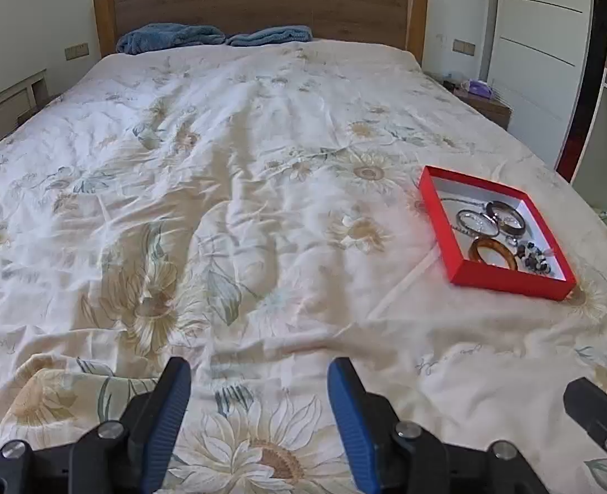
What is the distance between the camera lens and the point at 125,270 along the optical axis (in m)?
0.332

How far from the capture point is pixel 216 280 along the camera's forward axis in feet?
1.160

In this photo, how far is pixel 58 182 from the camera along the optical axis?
0.489 metres

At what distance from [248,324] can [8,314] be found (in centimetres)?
27.8

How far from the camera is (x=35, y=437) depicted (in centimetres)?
15.5

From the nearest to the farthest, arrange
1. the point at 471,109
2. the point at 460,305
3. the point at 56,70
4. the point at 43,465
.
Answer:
the point at 43,465, the point at 460,305, the point at 471,109, the point at 56,70

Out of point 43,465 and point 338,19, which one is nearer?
point 43,465

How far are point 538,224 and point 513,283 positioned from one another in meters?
0.177

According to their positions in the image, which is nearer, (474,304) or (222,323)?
(222,323)

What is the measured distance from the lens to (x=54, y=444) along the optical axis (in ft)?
0.521

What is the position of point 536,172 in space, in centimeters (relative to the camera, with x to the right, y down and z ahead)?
(52.4, -17.4, 62.3)

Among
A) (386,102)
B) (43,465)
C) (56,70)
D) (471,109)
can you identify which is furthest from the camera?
(56,70)

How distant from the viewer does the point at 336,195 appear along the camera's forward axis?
472 millimetres

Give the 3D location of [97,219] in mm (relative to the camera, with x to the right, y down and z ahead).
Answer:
(-275, -42, 400)

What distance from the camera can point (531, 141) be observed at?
1.522 metres

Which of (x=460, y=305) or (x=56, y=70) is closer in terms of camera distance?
(x=460, y=305)

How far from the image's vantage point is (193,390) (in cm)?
24.9

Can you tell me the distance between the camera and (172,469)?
0.179 meters

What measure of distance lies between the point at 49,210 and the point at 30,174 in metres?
0.244

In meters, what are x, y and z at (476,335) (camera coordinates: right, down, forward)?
(0.178, 0.084, 0.307)

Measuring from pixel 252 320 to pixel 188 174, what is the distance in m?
0.260

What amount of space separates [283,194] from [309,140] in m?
0.192

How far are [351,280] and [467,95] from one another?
5.929ft
